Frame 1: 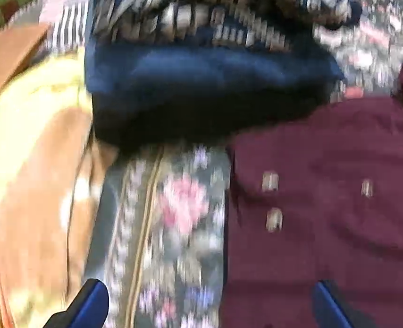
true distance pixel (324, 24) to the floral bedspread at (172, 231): 22.7cm
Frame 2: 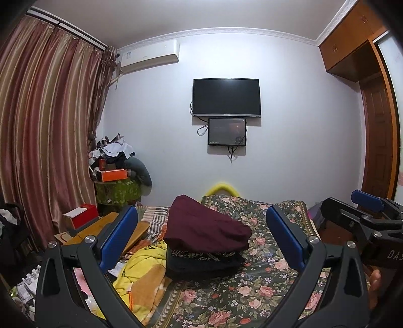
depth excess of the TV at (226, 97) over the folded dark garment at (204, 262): 109.6cm
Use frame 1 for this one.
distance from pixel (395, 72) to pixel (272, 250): 30.8cm
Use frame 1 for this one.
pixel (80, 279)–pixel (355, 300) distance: 23.1cm
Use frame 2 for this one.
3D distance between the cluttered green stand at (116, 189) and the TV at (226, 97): 149.8cm
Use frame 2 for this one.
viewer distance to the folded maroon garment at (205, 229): 43.8cm
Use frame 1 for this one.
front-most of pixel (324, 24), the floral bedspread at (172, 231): pixel (324, 24)
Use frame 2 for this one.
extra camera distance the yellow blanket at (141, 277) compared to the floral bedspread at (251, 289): 6.1cm
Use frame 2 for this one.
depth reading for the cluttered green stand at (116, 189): 141.1cm
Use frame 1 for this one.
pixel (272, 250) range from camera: 19.7cm
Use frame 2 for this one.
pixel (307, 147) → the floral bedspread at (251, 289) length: 167.6cm
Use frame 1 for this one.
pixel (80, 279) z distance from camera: 23.7cm
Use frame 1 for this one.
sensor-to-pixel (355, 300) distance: 15.0cm
